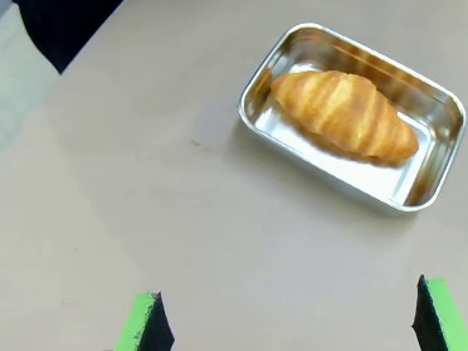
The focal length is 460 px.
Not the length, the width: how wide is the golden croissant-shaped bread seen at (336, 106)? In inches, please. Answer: Approx. 2.7 in
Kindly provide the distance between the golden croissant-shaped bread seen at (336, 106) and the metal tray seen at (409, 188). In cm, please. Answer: Approx. 10.4 cm
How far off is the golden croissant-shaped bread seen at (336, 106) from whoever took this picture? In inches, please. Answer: Approx. 15.9 in
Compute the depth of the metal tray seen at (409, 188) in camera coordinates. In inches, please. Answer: Approx. 16.5 in
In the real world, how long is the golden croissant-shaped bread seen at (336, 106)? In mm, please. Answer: Approx. 132 mm
